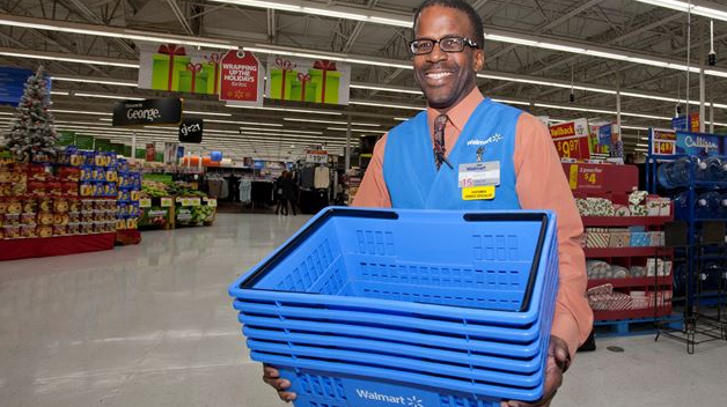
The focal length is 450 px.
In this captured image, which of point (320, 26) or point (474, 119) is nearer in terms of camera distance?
point (474, 119)

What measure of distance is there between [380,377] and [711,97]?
19069mm

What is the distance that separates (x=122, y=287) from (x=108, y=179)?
4.01 metres

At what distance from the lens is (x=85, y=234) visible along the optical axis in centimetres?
792

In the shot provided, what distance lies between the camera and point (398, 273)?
1055 mm

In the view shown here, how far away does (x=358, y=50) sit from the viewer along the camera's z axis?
1427 cm

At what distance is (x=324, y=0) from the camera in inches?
336

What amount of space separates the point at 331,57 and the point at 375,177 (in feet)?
33.5

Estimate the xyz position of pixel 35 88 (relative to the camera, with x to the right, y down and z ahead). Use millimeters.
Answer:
(-5332, -1871, 7405)

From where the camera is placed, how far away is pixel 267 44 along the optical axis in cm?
1052

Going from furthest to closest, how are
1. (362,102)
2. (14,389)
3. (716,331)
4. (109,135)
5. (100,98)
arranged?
(109,135) → (100,98) → (362,102) → (716,331) → (14,389)

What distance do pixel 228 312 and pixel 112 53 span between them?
14.5 m

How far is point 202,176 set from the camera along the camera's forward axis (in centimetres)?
2030

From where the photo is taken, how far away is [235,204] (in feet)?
83.4

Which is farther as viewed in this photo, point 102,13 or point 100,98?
point 100,98

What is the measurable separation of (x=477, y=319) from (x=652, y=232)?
15.0ft

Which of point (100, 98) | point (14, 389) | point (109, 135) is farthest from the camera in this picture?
point (109, 135)

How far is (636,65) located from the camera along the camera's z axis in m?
14.9

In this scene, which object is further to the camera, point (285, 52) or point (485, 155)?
point (285, 52)

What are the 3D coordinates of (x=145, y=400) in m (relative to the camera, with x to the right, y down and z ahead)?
(-1.24, 1.12, 2.58)

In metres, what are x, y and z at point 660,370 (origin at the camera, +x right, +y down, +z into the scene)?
(2.17, 1.22, 3.30)

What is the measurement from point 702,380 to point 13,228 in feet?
28.5

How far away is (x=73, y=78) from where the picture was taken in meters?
15.4
